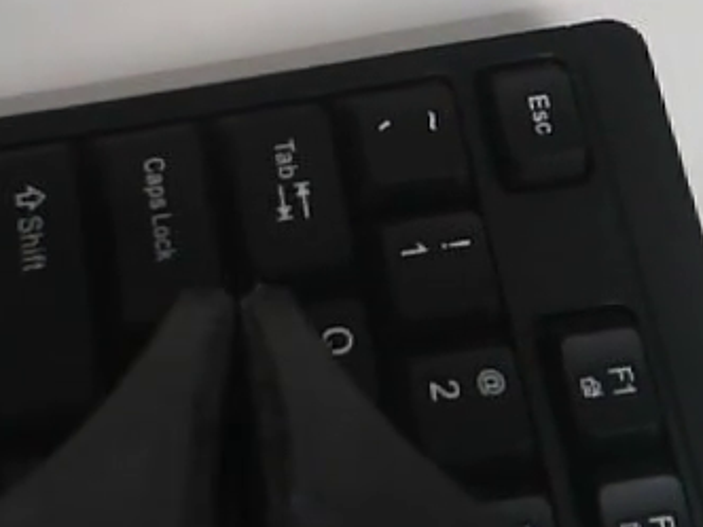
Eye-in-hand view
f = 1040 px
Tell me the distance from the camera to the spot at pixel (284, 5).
177 mm
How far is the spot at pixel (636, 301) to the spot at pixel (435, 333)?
29 mm
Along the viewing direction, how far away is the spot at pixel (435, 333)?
150 mm
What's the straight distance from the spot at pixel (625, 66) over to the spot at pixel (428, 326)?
51 mm
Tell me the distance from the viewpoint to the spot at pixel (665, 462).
149 mm
